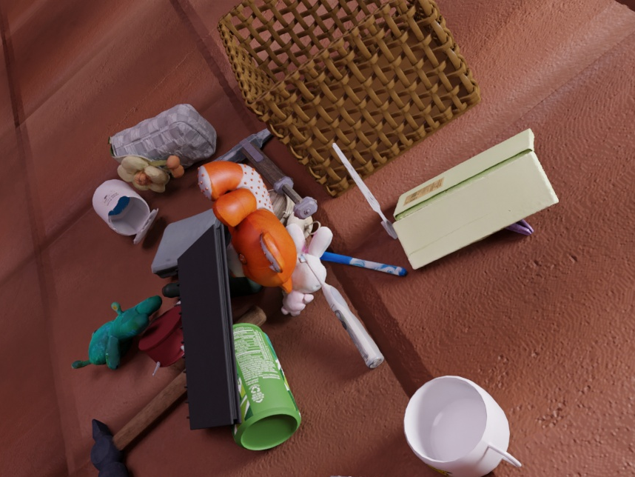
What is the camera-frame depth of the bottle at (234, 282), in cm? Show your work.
Edge pixels: (162, 288), (261, 287)
Physical span across the line of sight ~ 14.5 cm
Apparent span = sqrt((261 - 162)**2 + (288 - 287)**2) = 99 px
Focal length ~ 680 px
Distance from the camera = focal length * physical span / apparent span = 680 * 14.5 / 99 = 99.6 cm
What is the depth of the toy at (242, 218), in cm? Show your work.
Edge pixels: (219, 161), (287, 293)
Physical span across the line of sight ~ 19.1 cm
Apparent span = sqrt((287 - 219)**2 + (293 - 161)**2) = 148 px
Distance from the camera = focal length * physical span / apparent span = 680 * 19.1 / 148 = 87.8 cm
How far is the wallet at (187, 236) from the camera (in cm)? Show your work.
Edge pixels: (210, 209), (154, 274)
Physical span across the line of sight ~ 13.4 cm
Apparent span = sqrt((210 - 154)**2 + (274 - 209)**2) = 86 px
Distance from the camera = focal length * physical span / apparent span = 680 * 13.4 / 86 = 106.0 cm
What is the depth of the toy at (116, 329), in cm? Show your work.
Edge pixels: (72, 367), (161, 298)
Physical span across the line of sight ~ 17.1 cm
Apparent span = sqrt((161 - 72)**2 + (367 - 298)**2) = 113 px
Distance from the camera = focal length * physical span / apparent span = 680 * 17.1 / 113 = 102.9 cm
